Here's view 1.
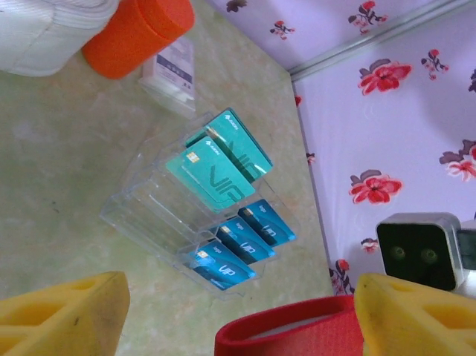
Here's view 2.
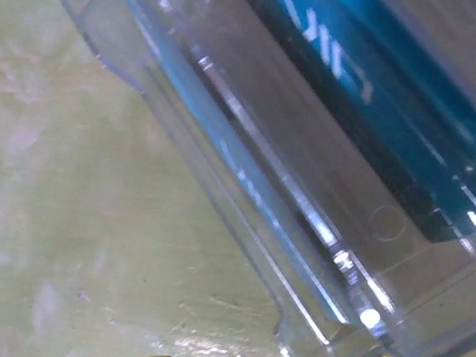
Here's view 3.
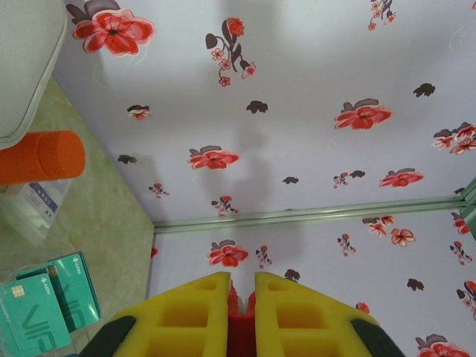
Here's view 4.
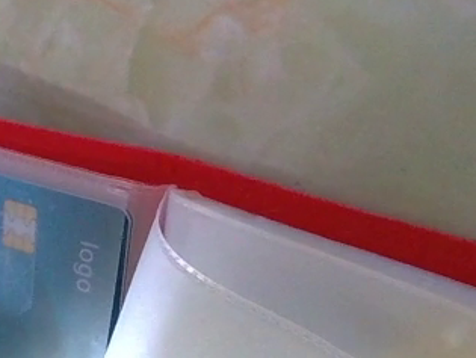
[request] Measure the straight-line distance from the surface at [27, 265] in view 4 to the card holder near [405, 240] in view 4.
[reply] Around 8.0 cm.
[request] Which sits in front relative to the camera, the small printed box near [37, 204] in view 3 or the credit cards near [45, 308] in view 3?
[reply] The credit cards.
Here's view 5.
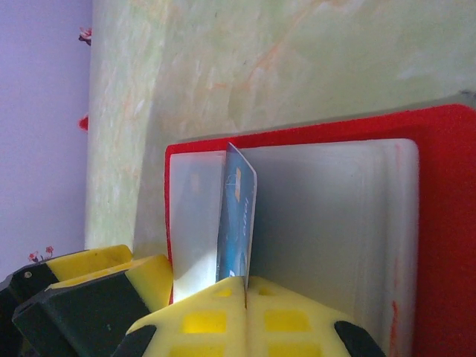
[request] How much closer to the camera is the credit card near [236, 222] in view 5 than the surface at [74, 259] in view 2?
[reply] 4.3 cm.
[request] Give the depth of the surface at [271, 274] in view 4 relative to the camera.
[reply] Around 10.3 cm.
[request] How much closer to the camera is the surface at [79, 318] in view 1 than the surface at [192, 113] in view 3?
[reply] 51.0 cm.
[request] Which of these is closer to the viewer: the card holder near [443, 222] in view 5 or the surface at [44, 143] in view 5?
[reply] The card holder near [443, 222] in view 5.
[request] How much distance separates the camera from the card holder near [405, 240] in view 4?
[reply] Around 9.8 cm.
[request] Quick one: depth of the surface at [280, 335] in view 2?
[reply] Around 12.1 cm.
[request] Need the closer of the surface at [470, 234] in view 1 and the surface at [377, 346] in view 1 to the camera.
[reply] The surface at [377, 346] in view 1.
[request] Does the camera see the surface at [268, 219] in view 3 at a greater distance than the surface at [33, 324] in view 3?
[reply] Yes.
